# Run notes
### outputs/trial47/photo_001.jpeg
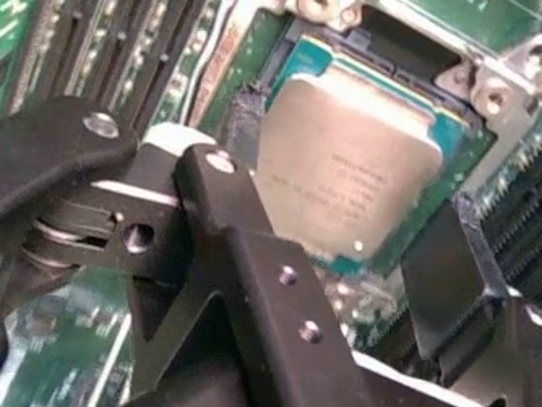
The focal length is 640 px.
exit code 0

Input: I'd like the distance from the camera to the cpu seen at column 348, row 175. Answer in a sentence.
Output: Looking through the camera, the cpu seen at column 348, row 175 is about 155 millimeters away.
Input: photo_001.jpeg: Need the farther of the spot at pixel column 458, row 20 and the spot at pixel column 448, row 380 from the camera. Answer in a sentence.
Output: Between the spot at pixel column 458, row 20 and the spot at pixel column 448, row 380, the one lying at greater depth is the spot at pixel column 458, row 20.
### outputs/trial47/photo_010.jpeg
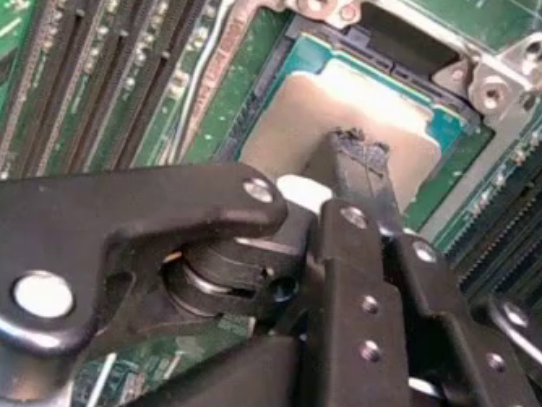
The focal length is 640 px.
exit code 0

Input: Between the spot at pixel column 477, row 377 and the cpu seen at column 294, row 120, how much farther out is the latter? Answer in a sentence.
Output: With the spot at pixel column 477, row 377 set to zero depth, the cpu seen at column 294, row 120 sits at 63 millimeters.
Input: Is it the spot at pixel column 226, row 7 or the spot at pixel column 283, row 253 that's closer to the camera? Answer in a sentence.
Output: The nearer to the camera, of the spot at pixel column 226, row 7 and the spot at pixel column 283, row 253, is the spot at pixel column 283, row 253.
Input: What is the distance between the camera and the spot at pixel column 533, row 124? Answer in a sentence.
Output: Measured from the camera, the spot at pixel column 533, row 124 is 157 millimeters away.
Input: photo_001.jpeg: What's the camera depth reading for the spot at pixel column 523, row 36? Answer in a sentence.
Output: The spot at pixel column 523, row 36 lies at roughly 143 millimeters from the camera.
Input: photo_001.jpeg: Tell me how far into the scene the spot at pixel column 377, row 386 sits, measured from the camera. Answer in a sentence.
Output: Seen from the camera, the spot at pixel column 377, row 386 lies at a depth of 82 millimeters.
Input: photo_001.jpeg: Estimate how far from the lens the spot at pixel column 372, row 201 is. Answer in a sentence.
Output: From the lens, the spot at pixel column 372, row 201 is about 158 millimeters away.
